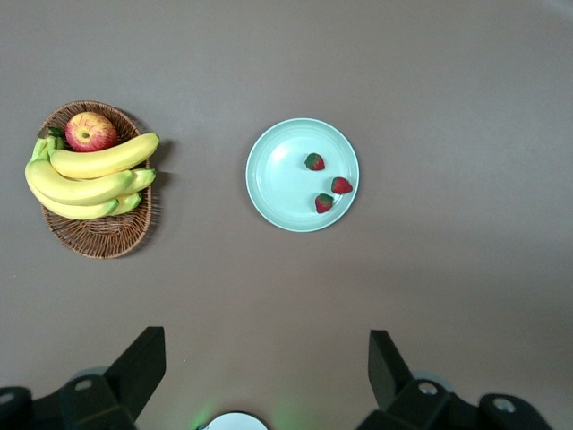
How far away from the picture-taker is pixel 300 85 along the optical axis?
60.9 cm

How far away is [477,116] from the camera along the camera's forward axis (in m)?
0.61

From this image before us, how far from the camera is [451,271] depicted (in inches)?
25.92

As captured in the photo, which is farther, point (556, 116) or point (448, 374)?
point (448, 374)

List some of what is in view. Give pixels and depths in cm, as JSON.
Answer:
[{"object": "plate", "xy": [279, 179], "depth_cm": 62.9}]

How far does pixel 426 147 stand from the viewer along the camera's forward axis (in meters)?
0.62

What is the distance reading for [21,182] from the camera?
2.128 ft

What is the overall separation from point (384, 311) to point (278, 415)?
31.0 cm

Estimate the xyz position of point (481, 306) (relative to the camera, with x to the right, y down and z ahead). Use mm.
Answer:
(372, 171, 668)

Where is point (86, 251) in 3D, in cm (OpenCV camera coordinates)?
(-37.6, 6.0, 63.9)

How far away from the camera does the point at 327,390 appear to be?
2.310 feet

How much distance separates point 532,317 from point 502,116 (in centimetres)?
38.9

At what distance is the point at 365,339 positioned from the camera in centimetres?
68.4

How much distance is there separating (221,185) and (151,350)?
1.716ft

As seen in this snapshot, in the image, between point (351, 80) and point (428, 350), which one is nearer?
point (351, 80)

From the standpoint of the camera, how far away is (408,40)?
593mm

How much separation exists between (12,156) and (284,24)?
1.819ft
